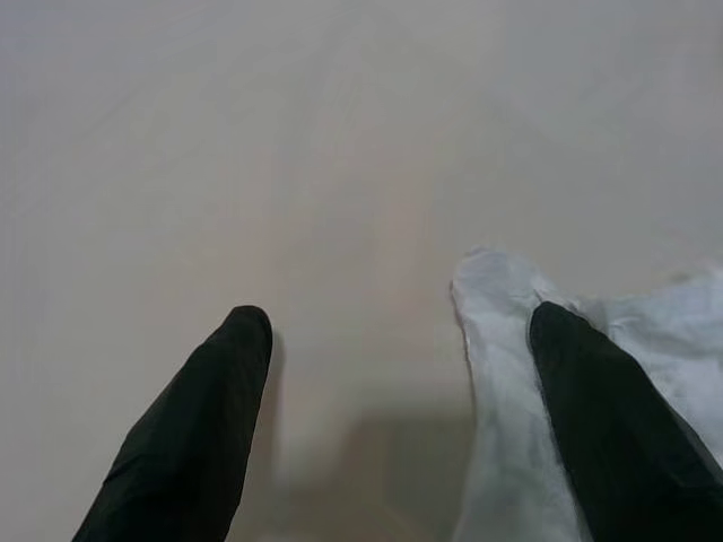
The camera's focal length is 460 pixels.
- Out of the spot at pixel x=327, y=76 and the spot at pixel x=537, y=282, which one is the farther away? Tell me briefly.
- the spot at pixel x=327, y=76
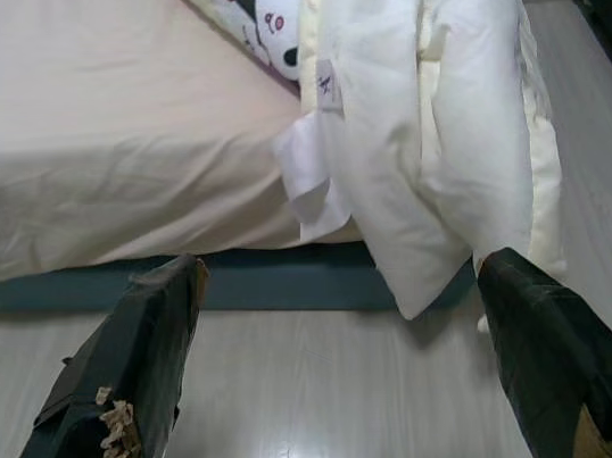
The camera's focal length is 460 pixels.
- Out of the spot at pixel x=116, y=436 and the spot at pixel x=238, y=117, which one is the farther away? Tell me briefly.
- the spot at pixel x=238, y=117
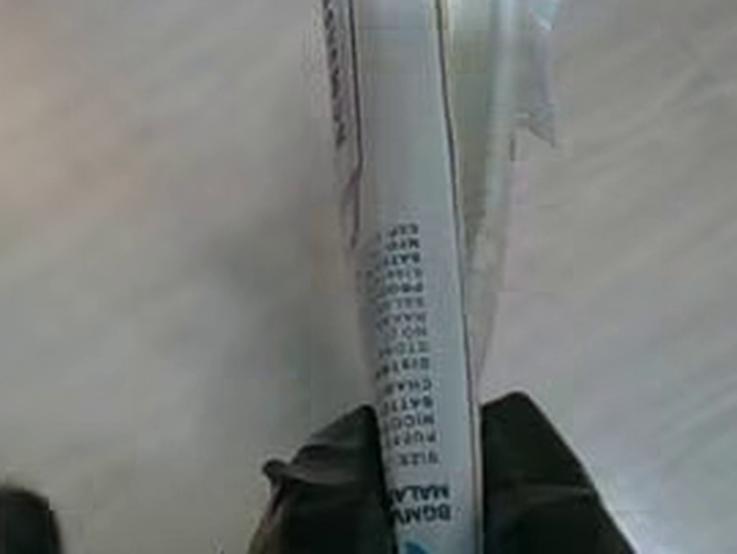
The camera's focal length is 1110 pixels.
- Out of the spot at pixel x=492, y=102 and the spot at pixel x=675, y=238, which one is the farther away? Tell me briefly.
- the spot at pixel x=675, y=238
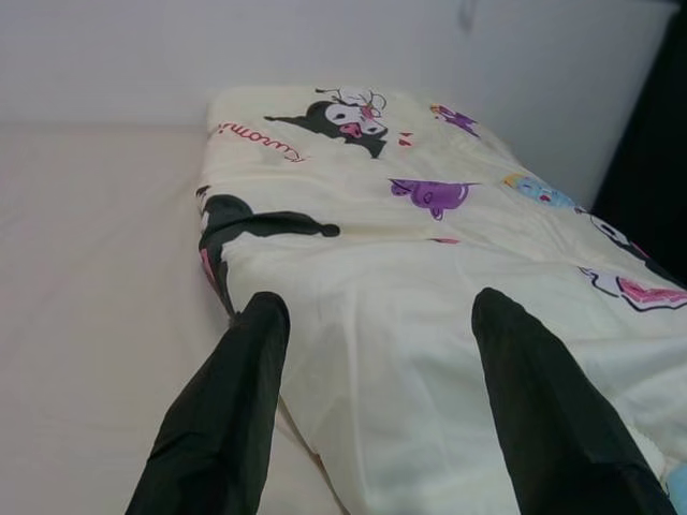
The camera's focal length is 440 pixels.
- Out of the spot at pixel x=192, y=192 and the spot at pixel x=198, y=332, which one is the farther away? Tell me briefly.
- the spot at pixel x=192, y=192
